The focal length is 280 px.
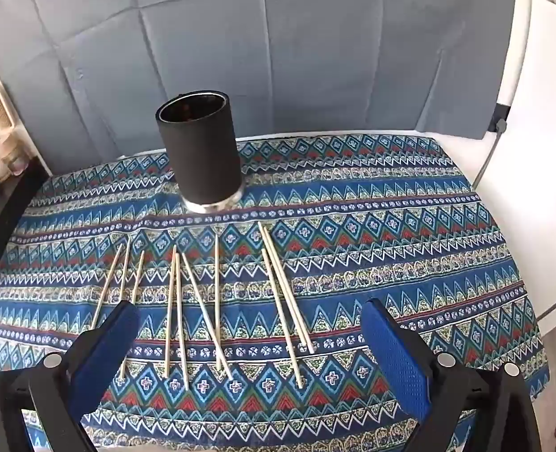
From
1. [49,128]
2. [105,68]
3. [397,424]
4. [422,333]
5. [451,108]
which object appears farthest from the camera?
[451,108]

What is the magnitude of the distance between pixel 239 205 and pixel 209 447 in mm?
356

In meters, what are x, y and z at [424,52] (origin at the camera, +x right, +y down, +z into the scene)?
(0.309, -0.346, 0.418)

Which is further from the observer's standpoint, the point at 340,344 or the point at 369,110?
the point at 369,110

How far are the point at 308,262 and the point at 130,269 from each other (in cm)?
26.2

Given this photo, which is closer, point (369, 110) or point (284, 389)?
point (284, 389)

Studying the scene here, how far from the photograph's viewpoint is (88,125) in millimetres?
460

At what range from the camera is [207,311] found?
1.078ft

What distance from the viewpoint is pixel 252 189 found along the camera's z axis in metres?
0.467

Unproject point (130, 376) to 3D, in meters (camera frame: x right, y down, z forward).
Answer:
(-0.177, 0.188, 0.266)

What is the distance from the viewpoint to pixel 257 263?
1.232ft

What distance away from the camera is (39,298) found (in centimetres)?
31.9

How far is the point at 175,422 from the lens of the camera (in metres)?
0.236

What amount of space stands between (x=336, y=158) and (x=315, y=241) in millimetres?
211

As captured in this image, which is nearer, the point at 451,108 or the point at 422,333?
the point at 422,333

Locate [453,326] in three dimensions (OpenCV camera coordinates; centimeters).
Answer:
(24.4, 13.5, 30.3)

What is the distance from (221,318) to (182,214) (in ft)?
0.649

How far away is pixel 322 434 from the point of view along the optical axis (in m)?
0.233

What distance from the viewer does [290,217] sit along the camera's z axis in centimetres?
43.0

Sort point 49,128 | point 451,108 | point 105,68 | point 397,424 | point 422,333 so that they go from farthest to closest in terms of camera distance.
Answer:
point 451,108, point 49,128, point 105,68, point 422,333, point 397,424

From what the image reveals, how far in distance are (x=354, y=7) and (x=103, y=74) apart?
47.8 centimetres

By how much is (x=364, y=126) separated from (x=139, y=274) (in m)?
0.532

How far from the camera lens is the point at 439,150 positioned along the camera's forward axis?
0.549 meters
